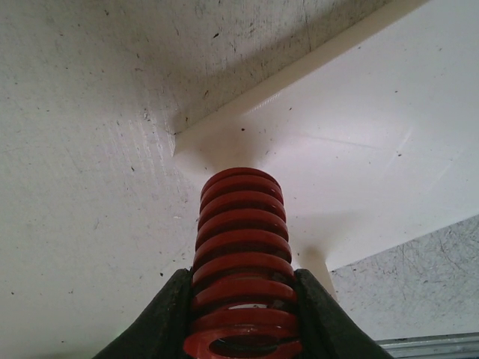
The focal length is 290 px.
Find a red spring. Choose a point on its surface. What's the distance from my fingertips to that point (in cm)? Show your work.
Where the fingertips would meet: pixel (246, 285), depth ≈ 9.5 cm
Red spring: pixel (243, 274), depth ≈ 7.6 cm
Ahead = object depth - fingertip depth = 7.6 - 9.5 = -1.9 cm
Right of the fingertips ≈ -0.1 cm
Down from the fingertips ≈ -1.0 cm
Distance = sqrt(ahead^2 + right^2 + down^2) = sqrt((-1.9)^2 + (-0.1)^2 + (-1.0)^2) = 2.1 cm
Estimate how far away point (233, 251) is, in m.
0.081
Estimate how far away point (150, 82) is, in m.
0.111
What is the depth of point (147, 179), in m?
0.141
